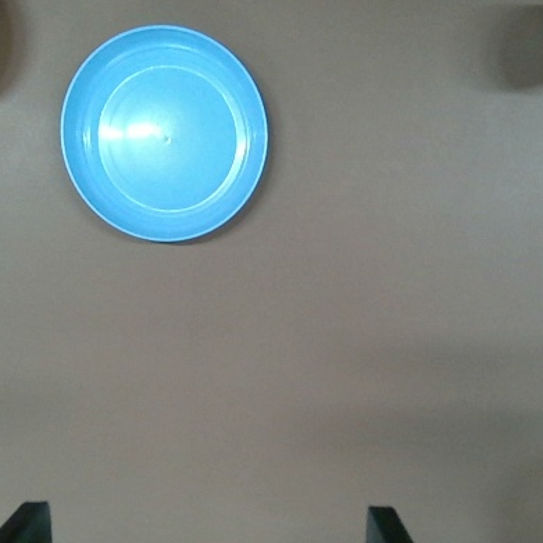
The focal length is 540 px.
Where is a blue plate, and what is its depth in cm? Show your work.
Position in the image: (164, 120)
Endpoints: (164, 25), (164, 240)
Apparent size = 240 − 25 = 215 px
Real size ≈ 20.0 cm
Distance from the camera = focal length × real size / apparent size = 540 × 20.0 / 215 = 50.2 cm
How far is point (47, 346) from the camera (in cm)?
58.0
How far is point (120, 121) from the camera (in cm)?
52.7
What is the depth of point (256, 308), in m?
0.572
